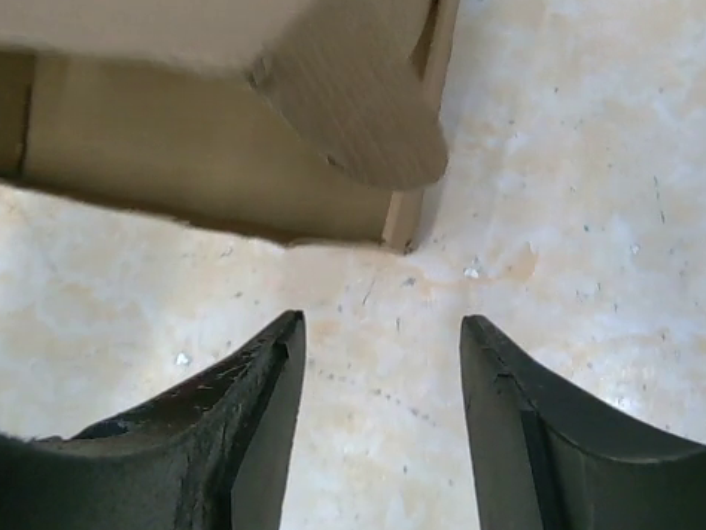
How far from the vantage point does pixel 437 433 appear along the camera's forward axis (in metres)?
0.306

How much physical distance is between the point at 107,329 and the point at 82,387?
0.123ft

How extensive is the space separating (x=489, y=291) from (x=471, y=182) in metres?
0.059

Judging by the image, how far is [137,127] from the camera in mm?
350

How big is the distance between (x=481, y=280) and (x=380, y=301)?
0.055 m

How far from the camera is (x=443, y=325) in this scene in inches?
12.16

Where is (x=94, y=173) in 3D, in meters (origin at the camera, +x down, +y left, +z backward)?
(-0.055, 0.154, -0.357)

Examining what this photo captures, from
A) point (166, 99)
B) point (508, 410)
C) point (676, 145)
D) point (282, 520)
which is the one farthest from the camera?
point (166, 99)

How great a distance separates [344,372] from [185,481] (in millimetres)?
255

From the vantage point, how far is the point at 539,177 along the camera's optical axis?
302mm

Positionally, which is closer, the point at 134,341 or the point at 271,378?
the point at 271,378

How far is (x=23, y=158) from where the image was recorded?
1.205 feet

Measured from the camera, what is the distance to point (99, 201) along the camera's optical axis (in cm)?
35.1

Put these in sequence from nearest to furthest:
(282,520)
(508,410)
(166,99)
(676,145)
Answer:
1. (508,410)
2. (676,145)
3. (282,520)
4. (166,99)

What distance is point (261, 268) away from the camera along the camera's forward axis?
333 mm

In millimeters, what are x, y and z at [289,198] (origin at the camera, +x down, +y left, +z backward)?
(-37, 35, -328)

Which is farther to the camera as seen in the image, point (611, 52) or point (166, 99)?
point (166, 99)

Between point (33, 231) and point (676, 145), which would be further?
point (33, 231)

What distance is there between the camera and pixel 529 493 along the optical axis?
0.260ft

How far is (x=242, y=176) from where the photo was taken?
33.5 centimetres

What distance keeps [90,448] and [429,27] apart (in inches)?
9.19

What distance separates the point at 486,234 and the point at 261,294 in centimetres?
12.9

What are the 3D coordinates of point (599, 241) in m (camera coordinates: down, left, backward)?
(-0.012, -0.128, -0.294)
